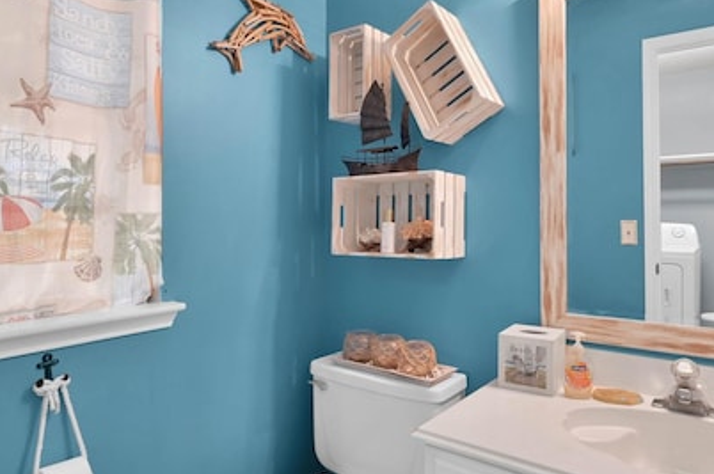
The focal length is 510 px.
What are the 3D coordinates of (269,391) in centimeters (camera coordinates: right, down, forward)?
(-30, 54, 183)

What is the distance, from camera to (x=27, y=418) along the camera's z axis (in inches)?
50.5

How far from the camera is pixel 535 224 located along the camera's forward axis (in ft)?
4.90

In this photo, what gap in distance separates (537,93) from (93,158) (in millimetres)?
1234

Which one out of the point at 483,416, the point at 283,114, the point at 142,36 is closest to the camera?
the point at 483,416

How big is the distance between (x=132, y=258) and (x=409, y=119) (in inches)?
38.1

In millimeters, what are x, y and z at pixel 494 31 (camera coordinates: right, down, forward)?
(435, -646, 1571)

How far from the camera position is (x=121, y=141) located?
141 centimetres

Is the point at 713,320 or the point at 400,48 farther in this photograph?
the point at 400,48

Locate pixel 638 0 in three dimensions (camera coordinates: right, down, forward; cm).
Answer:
(75, -63, 130)

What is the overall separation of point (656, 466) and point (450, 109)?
1.12m

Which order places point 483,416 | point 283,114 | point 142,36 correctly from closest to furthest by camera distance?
point 483,416 < point 142,36 < point 283,114

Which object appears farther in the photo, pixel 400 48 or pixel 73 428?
pixel 400 48

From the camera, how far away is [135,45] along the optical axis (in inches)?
56.0

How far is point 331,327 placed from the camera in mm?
2011

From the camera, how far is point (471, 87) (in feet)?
5.09

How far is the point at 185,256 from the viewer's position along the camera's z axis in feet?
5.20

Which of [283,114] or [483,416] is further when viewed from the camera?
[283,114]

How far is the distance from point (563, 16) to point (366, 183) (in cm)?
81

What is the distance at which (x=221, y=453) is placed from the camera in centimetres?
168

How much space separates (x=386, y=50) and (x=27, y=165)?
1.07m

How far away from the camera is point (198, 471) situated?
162 centimetres

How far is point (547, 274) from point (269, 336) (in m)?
0.97
